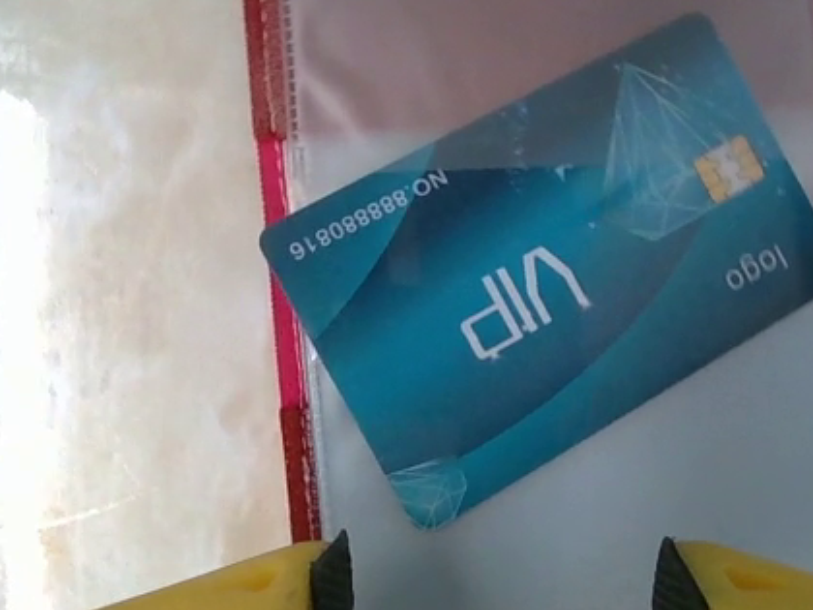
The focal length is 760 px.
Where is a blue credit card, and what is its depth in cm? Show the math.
Location: (523, 279)
Endpoints: (338, 386), (775, 141)
Span in pixels = √((775 - 338)² + (386 - 141)²) = 501 px
Physical span ≈ 8.7 cm
Distance from the camera = focal length · physical span / span in pixels = 760 · 8.7 / 501 = 13.2 cm
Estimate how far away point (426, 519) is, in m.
0.12
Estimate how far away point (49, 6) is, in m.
0.12
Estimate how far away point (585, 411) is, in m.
0.12
